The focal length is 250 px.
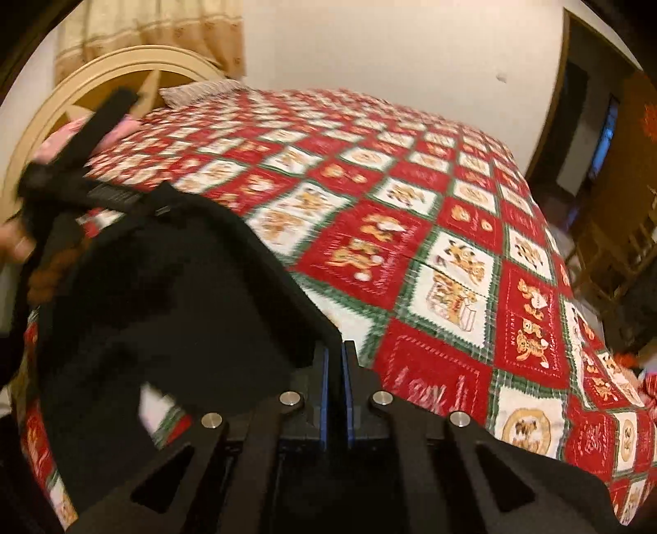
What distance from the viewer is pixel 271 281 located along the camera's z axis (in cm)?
17.5

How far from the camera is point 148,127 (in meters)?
0.70

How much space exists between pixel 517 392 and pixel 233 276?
0.822 feet

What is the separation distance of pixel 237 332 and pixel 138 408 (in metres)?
0.10

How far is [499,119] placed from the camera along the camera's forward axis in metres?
1.34

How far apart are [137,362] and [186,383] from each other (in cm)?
4.8

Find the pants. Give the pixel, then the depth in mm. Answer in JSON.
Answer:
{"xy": [164, 296], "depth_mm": 171}

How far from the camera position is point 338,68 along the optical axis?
4.856 ft

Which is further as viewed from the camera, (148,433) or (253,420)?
(148,433)

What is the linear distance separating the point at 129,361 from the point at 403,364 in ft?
0.66

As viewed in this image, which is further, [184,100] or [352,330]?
[184,100]

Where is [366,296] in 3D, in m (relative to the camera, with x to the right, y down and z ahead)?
(0.029, 0.011, 0.207)

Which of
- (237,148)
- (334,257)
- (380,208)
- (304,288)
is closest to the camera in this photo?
(304,288)

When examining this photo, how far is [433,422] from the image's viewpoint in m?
0.06

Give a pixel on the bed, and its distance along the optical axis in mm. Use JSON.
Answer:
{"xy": [431, 246], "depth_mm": 255}

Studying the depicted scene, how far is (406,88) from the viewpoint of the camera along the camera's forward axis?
4.819 feet

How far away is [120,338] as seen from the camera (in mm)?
139

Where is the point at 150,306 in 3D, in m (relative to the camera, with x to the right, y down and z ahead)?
(-0.143, 0.018, 0.163)

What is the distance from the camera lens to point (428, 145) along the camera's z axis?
50.9cm
